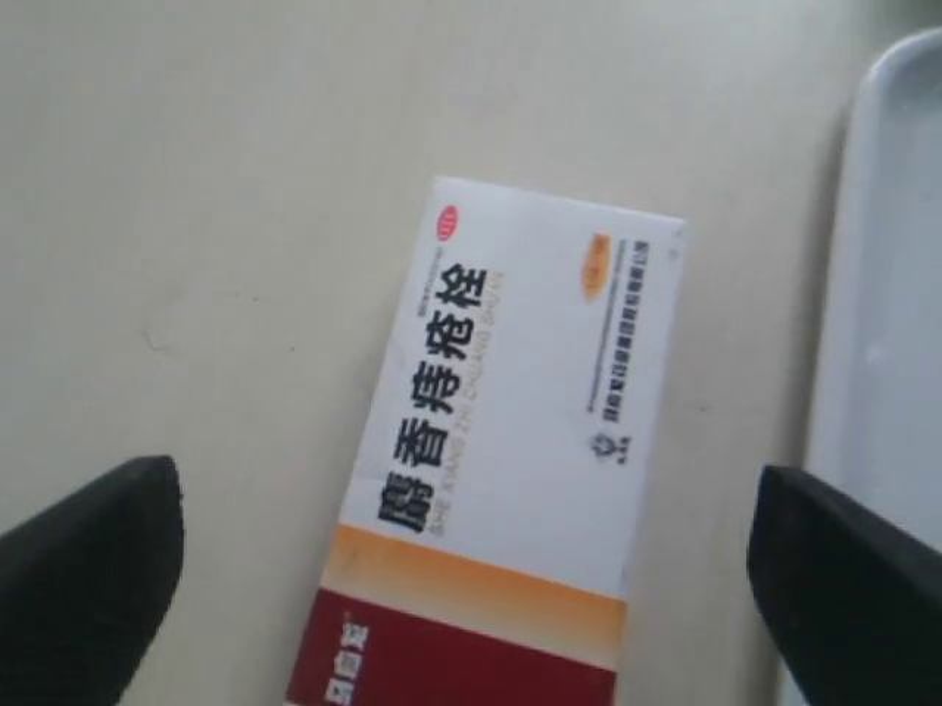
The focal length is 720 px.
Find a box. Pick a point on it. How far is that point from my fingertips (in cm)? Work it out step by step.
Where the fingertips would meet: at (478, 513), depth ≈ 12.0 cm
Box: at (517, 440), depth ≈ 13.7 cm
Ahead = object depth - fingertip depth = 13.7 - 12.0 = 1.7 cm
Right of the fingertips ≈ 0.8 cm
Down from the fingertips ≈ -0.9 cm
Straight-line distance = sqrt(ahead^2 + right^2 + down^2) = sqrt(1.7^2 + 0.8^2 + (-0.9)^2) = 2.1 cm
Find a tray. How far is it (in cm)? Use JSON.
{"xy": [883, 294], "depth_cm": 17.8}
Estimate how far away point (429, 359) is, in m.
0.143
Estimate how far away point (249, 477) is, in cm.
18.3
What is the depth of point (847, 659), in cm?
9.4
